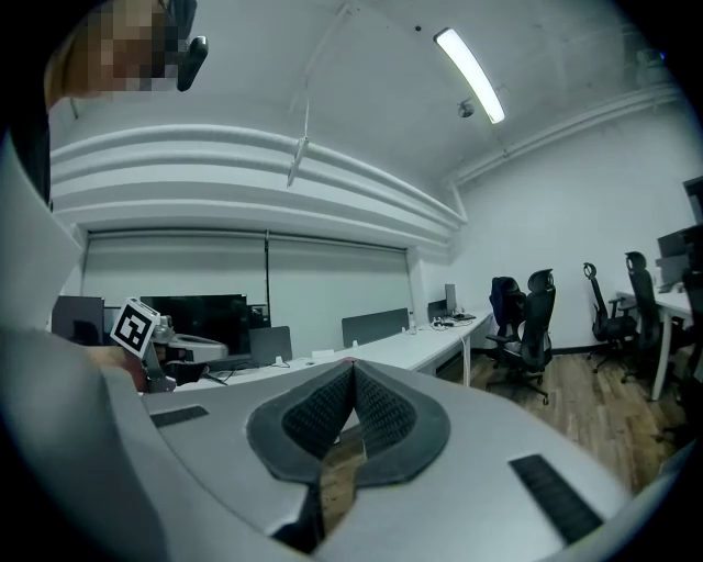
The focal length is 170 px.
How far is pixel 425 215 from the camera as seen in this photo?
1766 millimetres

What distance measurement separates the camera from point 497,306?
5.048 ft

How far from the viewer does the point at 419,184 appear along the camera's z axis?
2370 millimetres

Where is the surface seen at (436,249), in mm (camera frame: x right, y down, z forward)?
(1314, -476, 2451)

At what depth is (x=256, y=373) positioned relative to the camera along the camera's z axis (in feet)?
2.649

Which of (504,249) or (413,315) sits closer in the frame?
(413,315)

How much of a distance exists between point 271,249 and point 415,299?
180.7cm

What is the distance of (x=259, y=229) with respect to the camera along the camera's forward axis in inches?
49.52

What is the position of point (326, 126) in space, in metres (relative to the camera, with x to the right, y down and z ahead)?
(-0.321, -1.830, 1.553)

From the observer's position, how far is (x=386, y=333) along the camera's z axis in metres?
1.507

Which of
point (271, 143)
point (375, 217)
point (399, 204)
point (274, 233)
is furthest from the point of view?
point (375, 217)

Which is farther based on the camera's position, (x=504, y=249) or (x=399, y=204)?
(x=504, y=249)

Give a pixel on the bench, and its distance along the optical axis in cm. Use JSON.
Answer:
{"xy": [406, 350], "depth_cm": 107.2}

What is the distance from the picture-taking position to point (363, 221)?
5.662ft

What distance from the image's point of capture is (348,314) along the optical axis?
1635mm

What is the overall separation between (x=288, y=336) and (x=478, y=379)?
2.187 m

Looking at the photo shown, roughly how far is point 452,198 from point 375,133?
5.292ft

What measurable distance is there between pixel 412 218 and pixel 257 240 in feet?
5.893
